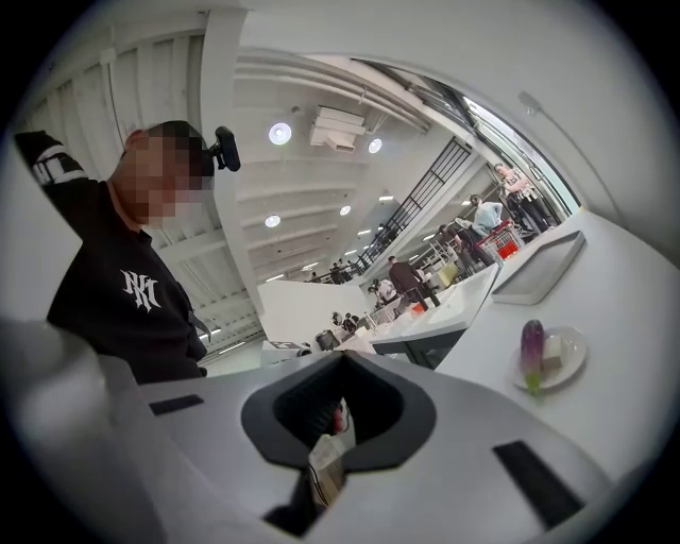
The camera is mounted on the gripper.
- the point at (427, 150) observed depth (centimetres): 397
- the point at (303, 339) depth value (centimetres): 369
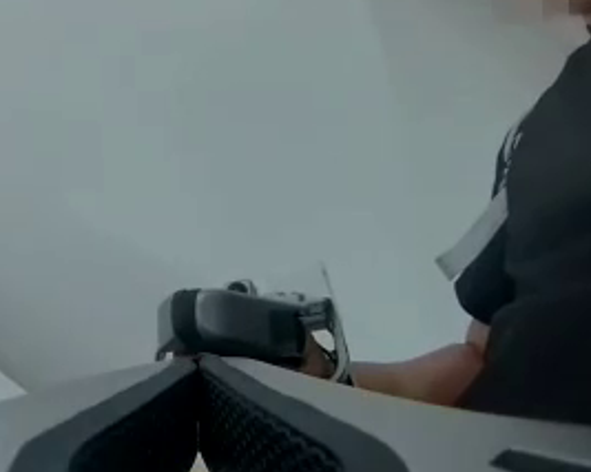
- the point at (226, 406) observed depth (centimetres): 9
- the point at (220, 322) depth value (centimetres): 15
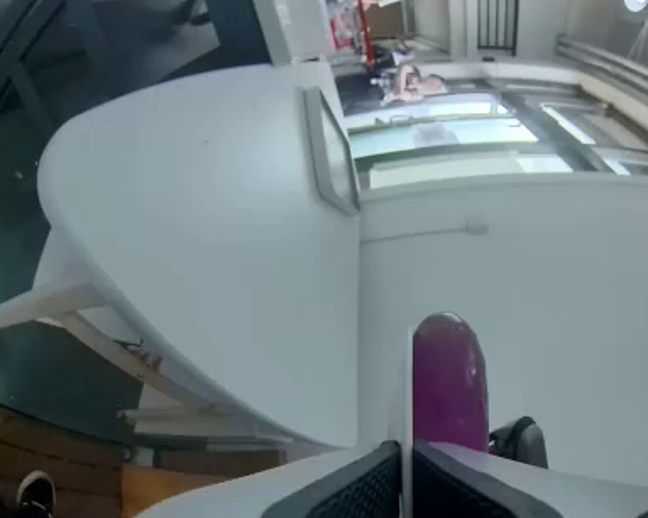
- the point at (205, 469) observed depth (centimetres): 63
- the point at (433, 219) depth value (centimetres): 108
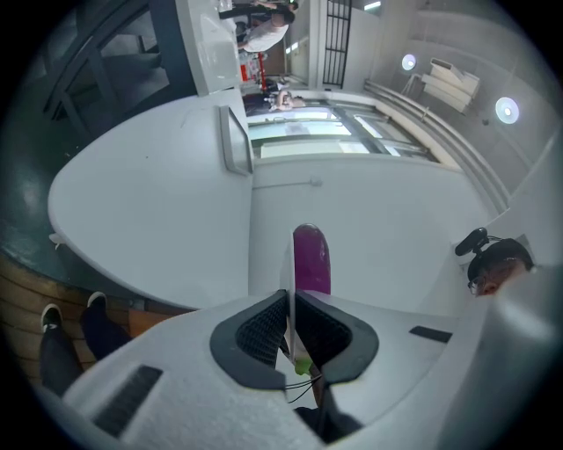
- the eggplant at (310, 259) observed depth (centimetres): 13
- the point at (165, 214) depth value (centimetres): 18
